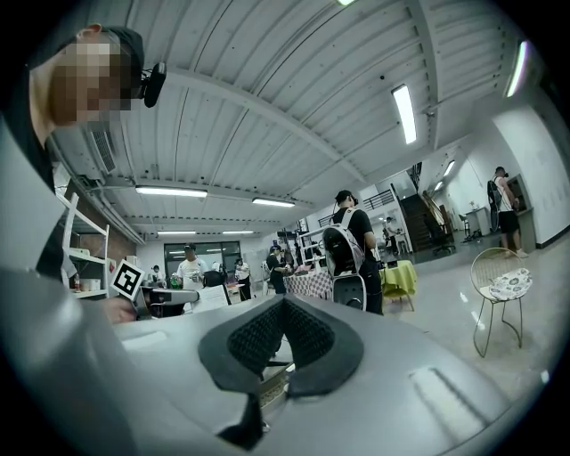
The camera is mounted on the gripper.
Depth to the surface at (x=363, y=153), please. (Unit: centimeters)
236.2
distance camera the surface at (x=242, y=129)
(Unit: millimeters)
1533
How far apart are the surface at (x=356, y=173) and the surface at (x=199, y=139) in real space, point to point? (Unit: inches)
123.0
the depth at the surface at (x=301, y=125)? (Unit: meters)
1.578
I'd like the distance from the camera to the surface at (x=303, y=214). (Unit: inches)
187.7
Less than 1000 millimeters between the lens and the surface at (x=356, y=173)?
no
